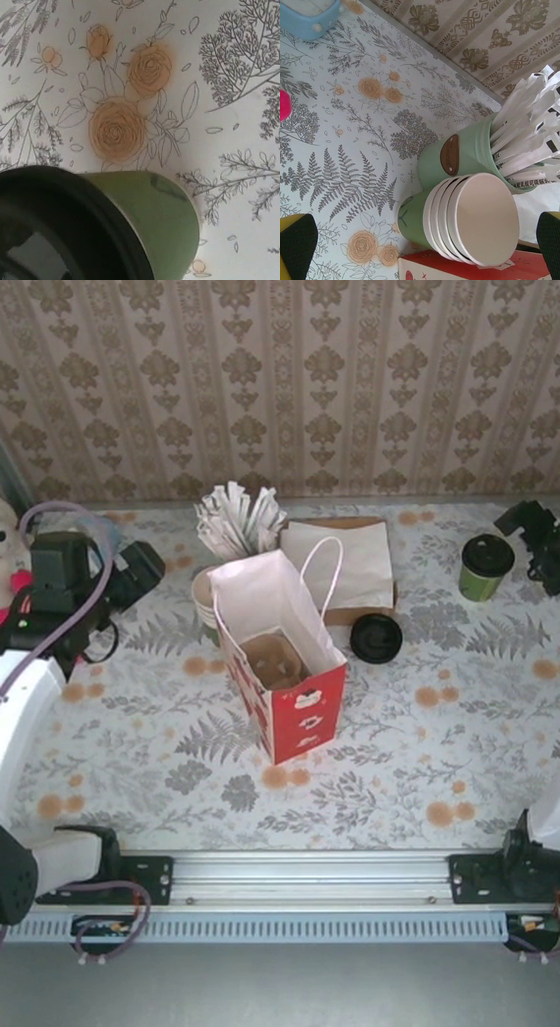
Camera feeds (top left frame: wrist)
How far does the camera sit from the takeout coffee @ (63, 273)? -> The takeout coffee @ (63, 273) sits about 4.3 inches away.
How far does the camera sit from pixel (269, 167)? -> Pixel (269, 167) sits about 8.0 inches away.
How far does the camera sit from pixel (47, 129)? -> Pixel (47, 129) sits about 10.3 inches away.
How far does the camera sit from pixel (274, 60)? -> Pixel (274, 60) sits about 7.9 inches away.
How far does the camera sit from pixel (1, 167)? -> Pixel (1, 167) sits about 11.1 inches away.
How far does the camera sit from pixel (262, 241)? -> Pixel (262, 241) sits about 8.1 inches away.
